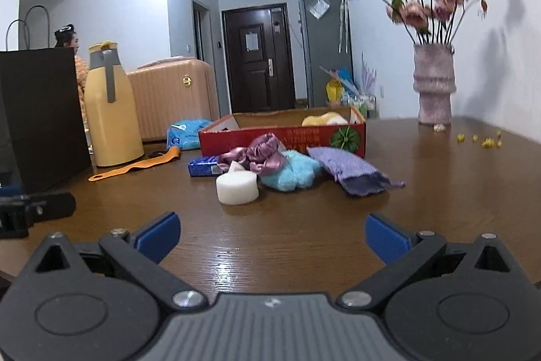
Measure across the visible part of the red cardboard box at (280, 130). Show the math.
Physical span ≈ 33.2 cm
Endpoints: (200, 130), (365, 132)
Apparent span = √((365 - 200)² + (132 - 130)²) = 165 px
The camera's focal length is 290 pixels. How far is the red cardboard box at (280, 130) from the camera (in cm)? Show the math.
Depth = focal length × physical span / apparent span = 290 × 33.2 / 165 = 58.4 cm
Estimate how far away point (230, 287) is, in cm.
23.2
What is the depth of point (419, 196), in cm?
35.8
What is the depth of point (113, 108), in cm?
61.6
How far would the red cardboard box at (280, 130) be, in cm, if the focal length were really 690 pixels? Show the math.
Depth = focal length × physical span / apparent span = 690 × 33.2 / 165 = 138.8 cm
